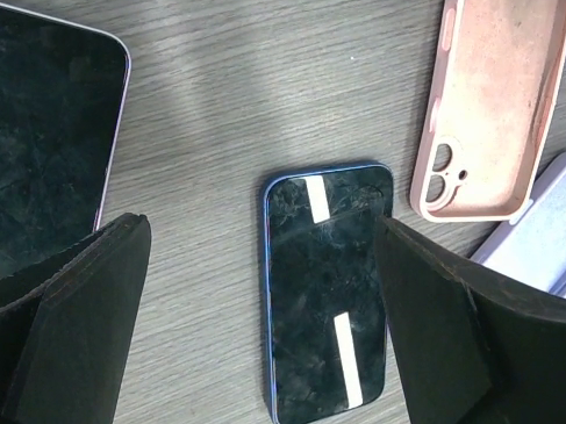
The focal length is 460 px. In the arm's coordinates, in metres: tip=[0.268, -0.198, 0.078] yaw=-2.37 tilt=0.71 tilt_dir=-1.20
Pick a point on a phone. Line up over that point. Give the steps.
Phone: at (322, 294)
Where the gripper would land: (217, 176)
Gap right in the picture ≈ 0.052 m
Gap up in the picture ≈ -0.066 m
Picture right, in the arm's axes = (cos(yaw), sin(yaw)) = (cos(-2.37), sin(-2.37)) = (-0.717, -0.697)
Picture up, in the arm's axes = (-sin(yaw), cos(yaw)) = (0.697, -0.717)
Move = gap right × picture right + gap up × picture up = 0.052 × (-0.717, -0.697) + (-0.066) × (0.697, -0.717) = (-0.083, 0.011) m
Goal = tip + move = (0.268, -0.198) + (-0.083, 0.011) = (0.185, -0.187) m
Length of the move = √((-0.083)² + 0.011²) = 0.084 m
Already lined up (within 0.02 m)? 0.084 ≥ 0.02, so no
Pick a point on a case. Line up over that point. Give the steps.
Case: at (506, 29)
Where the gripper would land: (217, 176)
Gap right in the picture ≈ 0.154 m
Gap up in the picture ≈ 0.068 m
Picture right, in the arm's axes = (cos(yaw), sin(yaw)) = (cos(-2.37), sin(-2.37)) = (-0.717, -0.697)
Picture up, in the arm's axes = (-sin(yaw), cos(yaw)) = (0.697, -0.717)
Move = gap right × picture right + gap up × picture up = 0.154 × (-0.717, -0.697) + 0.068 × (0.697, -0.717) = (-0.063, -0.156) m
Goal = tip + move = (0.268, -0.198) + (-0.063, -0.156) = (0.205, -0.354) m
Length of the move = √((-0.063)² + (-0.156)²) = 0.168 m
Already lined up (within 0.02 m)? 0.168 ≥ 0.02, so no
